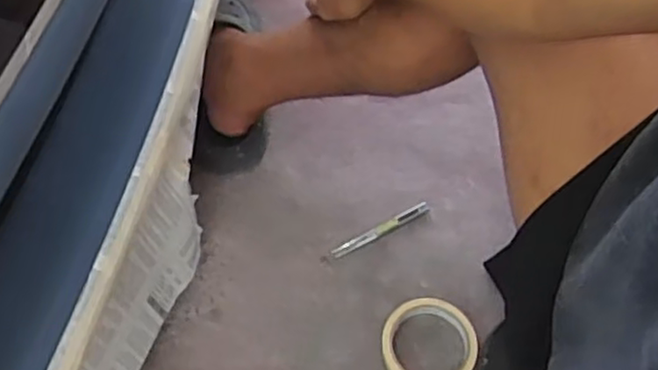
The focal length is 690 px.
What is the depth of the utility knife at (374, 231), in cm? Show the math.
Opposite edges: (331, 256), (428, 205)
Real size across the line of sight: about 12.7 cm
Size in the image = sqrt((428 - 331)^2 + (256 - 205)^2) = 110 px
Depth = focal length * real size / size in the image = 690 * 12.7 / 110 = 79.7 cm
